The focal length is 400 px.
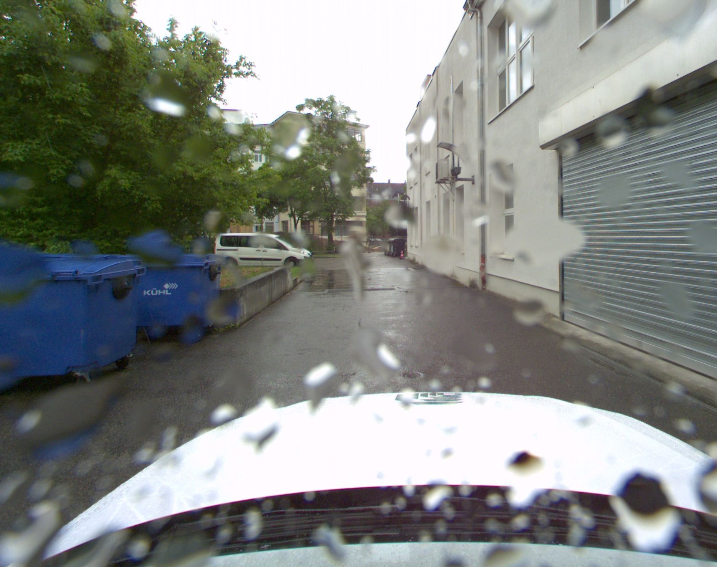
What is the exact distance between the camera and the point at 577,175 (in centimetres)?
627

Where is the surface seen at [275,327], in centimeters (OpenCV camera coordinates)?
(-136, 71, 742)

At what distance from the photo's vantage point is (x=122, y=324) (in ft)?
16.8

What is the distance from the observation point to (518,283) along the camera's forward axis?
9190mm

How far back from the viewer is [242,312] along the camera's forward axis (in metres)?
7.82

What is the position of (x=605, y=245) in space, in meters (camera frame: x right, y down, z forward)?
(3.84, -0.56, 5.72)

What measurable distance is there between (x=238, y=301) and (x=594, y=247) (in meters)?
6.05

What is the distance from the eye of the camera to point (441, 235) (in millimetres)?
16769

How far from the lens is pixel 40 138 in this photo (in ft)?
28.7

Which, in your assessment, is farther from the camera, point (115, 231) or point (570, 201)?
point (115, 231)

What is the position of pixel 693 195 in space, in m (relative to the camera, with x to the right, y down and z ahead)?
(3.81, -0.96, 3.98)

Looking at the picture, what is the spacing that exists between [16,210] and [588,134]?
1076 centimetres

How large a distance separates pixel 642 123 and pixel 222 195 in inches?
404

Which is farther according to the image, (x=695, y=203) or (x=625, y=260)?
(x=625, y=260)

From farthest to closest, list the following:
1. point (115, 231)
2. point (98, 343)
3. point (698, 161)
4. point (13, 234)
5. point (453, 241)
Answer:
point (453, 241) > point (115, 231) > point (13, 234) > point (98, 343) > point (698, 161)

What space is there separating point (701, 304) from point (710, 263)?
0.47 m

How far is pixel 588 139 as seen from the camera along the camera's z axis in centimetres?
591

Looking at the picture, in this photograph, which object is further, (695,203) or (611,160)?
(611,160)

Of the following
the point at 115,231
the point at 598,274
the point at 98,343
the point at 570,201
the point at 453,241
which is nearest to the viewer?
the point at 98,343

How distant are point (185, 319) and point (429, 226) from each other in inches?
602

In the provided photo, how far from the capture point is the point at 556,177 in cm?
701

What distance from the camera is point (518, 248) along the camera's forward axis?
8.94 metres

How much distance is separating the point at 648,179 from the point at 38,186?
11160 mm
